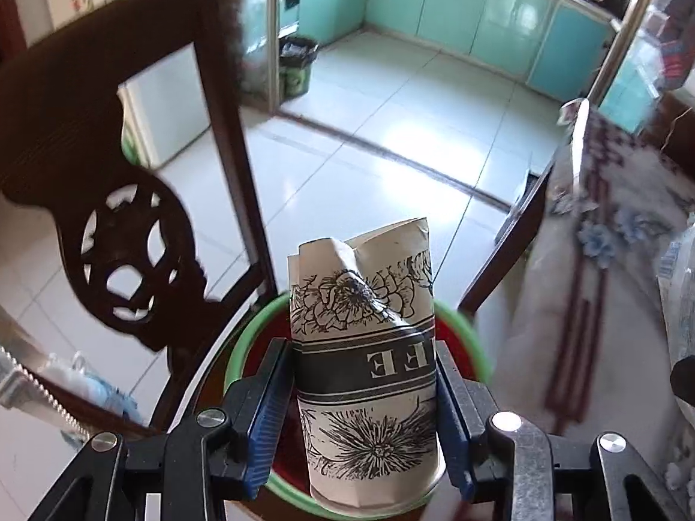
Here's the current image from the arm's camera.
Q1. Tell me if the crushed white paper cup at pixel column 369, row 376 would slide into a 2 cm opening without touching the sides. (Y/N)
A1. N.

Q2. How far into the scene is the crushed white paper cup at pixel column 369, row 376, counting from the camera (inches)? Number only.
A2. 3.7

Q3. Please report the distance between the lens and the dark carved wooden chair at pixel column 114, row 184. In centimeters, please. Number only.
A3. 29.6

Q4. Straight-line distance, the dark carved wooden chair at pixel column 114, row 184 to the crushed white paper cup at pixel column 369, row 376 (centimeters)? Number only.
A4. 32.4

